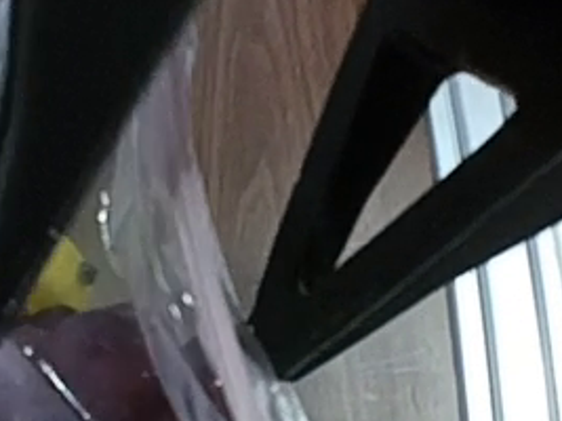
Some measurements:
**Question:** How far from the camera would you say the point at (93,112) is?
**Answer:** 2.8 inches

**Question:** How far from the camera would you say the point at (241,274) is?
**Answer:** 12.2 inches

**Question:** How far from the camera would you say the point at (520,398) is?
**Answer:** 11.9 inches

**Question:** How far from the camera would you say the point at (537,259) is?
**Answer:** 13.0 inches

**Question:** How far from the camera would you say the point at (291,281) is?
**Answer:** 5.2 inches

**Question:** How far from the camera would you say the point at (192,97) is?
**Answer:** 13.4 inches

